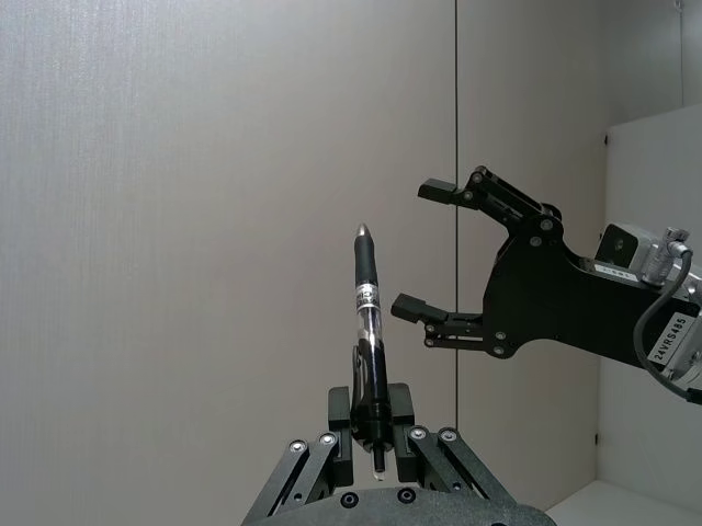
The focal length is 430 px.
**Question:** Could you figure out which of the surface at [188, 262] and the surface at [633, 292] is farther away?
**Answer:** surface at [188, 262]

**Question:** distance from the surface at [188, 262] to the surface at [633, 292] in cm?
**Answer:** 31.2

**Question:** What's the depth to the surface at [159, 434] in cm?
**Answer:** 33.2

**Question:** Which has more distance from the camera: the surface at [302, 50] or the surface at [202, 95]?
**Answer:** surface at [302, 50]

**Question:** Tell me the distance between the surface at [159, 434] and the surface at [202, 95]. Answer in cm.
**Answer:** 28.0

**Question:** distance camera the surface at [261, 158]
Answer in cm.
**Answer:** 40.3

